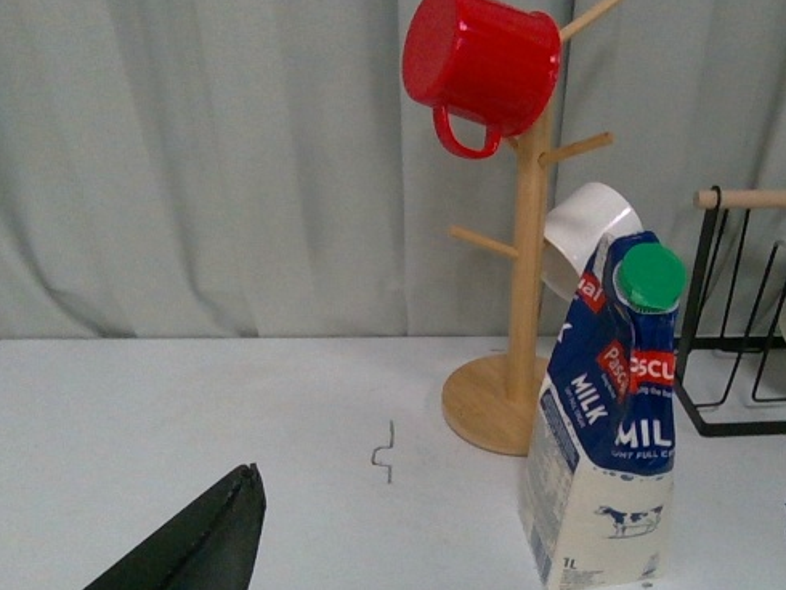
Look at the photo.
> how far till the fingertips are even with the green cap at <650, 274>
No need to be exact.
18 cm
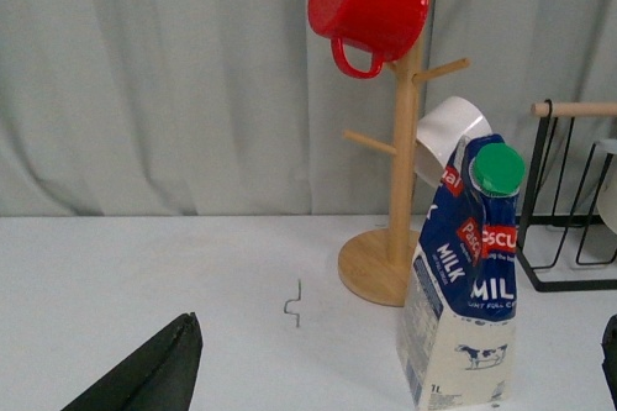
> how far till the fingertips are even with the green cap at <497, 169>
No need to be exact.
18 cm
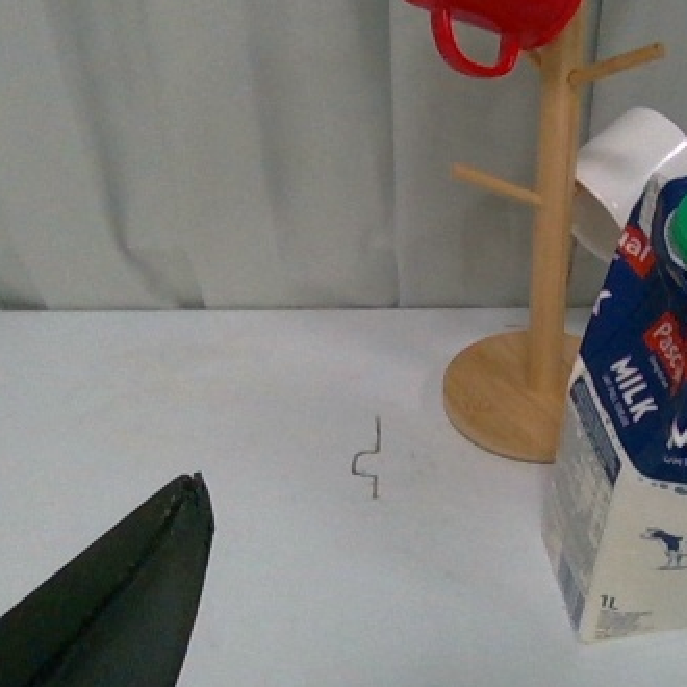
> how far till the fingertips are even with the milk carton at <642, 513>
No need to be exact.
16 cm
